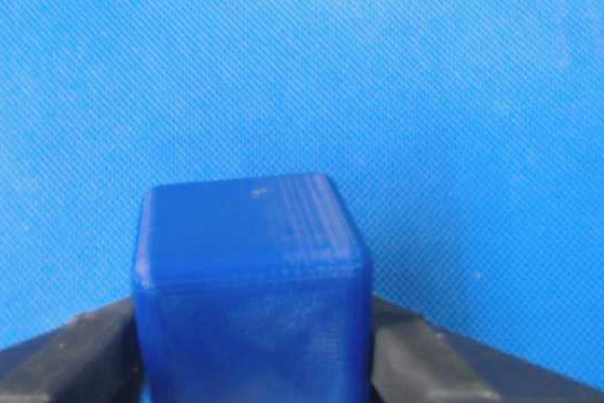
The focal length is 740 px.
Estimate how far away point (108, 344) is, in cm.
11.9
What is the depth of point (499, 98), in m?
0.176
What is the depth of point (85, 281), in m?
0.169
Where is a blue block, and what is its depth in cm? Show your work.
Location: (253, 265)
Opposite edges: (137, 315), (369, 300)
Span in pixels = √((369 − 137)² + (315 − 300)²) = 232 px
Actual span ≈ 3.7 cm
Depth = focal length × actual span ÷ span in pixels = 740 × 3.7 ÷ 232 = 11.8 cm
